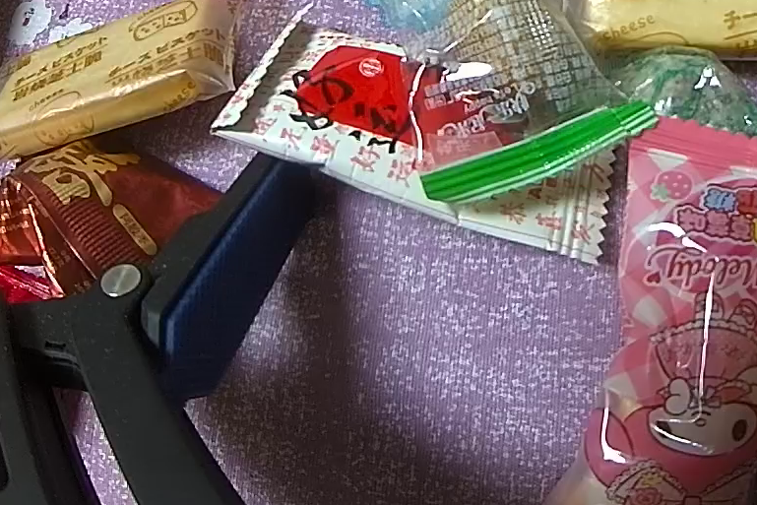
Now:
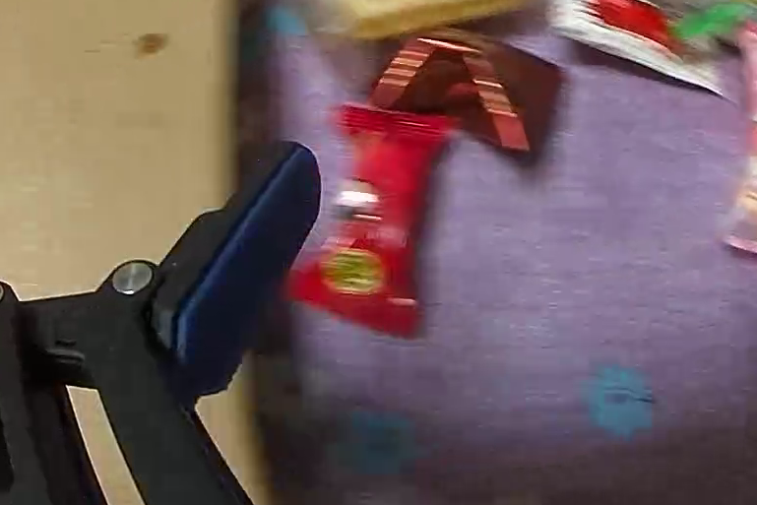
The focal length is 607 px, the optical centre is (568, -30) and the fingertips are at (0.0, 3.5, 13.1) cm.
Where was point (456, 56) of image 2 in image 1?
[17, 209]
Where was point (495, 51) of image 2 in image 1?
[101, 190]
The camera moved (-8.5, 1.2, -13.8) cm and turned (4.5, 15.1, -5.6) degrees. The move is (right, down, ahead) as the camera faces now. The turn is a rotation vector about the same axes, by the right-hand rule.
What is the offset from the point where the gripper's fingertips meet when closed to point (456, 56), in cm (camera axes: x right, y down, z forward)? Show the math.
Match in image 1: (17, 209)
Lens distortion: too large to triangulate
Depth ≈ 17.6 cm
Right of the camera = (x - centre x) × depth / focal length = (456 - 568) × 17.6 / 607 = -3.2 cm
Down from the camera = (y - centre y) × depth / focal length = (56 - (-30)) × 17.6 / 607 = 2.5 cm
From the fingertips = (right, down, depth) - fingertips = (-3.2, 2.5, 17.6) - (0.0, 3.5, 13.1) = (-3.2, -1.0, 4.5) cm
Between the fingers? no
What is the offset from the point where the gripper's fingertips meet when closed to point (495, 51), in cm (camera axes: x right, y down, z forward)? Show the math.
Match in image 1: (101, 190)
Lens distortion: too large to triangulate
Depth ≈ 19.0 cm
Right of the camera = (x - centre x) × depth / focal length = (495 - 568) × 19.0 / 607 = -2.3 cm
Down from the camera = (y - centre y) × depth / focal length = (51 - (-30)) × 19.0 / 607 = 2.5 cm
From the fingertips = (right, down, depth) - fingertips = (-2.3, 2.5, 19.0) - (0.0, 3.5, 13.1) = (-2.3, -1.0, 5.9) cm
Between the fingers? no
